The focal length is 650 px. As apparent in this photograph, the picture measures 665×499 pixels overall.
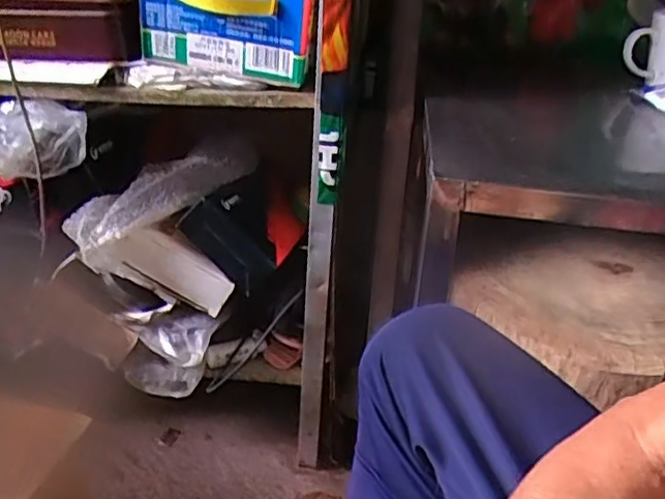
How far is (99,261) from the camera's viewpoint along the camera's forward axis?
0.739 m

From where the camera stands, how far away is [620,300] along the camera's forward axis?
0.774 metres

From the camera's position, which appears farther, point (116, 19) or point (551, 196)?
point (116, 19)

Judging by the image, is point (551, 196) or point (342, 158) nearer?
point (551, 196)

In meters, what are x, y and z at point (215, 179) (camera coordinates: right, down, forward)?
(-0.146, -0.087, 0.813)

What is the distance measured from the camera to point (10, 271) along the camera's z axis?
0.805 m

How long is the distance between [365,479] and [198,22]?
19.06 inches

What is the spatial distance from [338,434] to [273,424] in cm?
14.2

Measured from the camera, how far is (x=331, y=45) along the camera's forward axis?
63.0 cm

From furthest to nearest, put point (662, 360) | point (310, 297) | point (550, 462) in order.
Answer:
point (310, 297) → point (662, 360) → point (550, 462)

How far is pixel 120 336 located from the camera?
0.789 meters

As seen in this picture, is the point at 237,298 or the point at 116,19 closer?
the point at 116,19

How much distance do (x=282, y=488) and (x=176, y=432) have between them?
0.614 ft

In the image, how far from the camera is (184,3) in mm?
667

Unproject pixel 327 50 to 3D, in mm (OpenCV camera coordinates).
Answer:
(-5, -195, 636)

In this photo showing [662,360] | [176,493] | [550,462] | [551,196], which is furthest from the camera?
[176,493]

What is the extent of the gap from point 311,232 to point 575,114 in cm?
35.8

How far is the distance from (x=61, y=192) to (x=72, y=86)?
12.2cm

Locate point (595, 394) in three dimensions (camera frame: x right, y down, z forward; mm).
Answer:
(271, 150, 663)

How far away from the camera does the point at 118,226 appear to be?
0.726 m

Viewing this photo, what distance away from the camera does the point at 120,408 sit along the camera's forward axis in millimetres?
947

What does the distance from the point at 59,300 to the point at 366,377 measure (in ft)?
1.512

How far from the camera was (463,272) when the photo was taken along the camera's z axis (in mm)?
801
